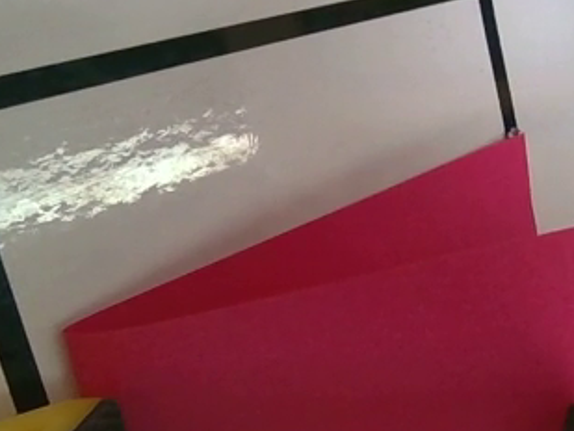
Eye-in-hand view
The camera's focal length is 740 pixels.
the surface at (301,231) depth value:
4.6 in
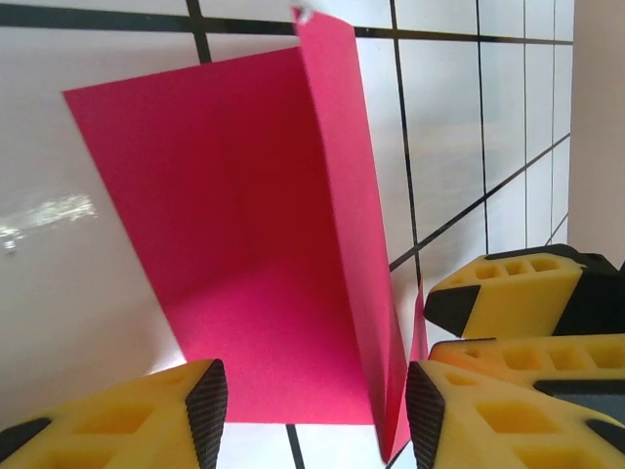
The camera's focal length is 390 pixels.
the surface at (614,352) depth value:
4.8 in
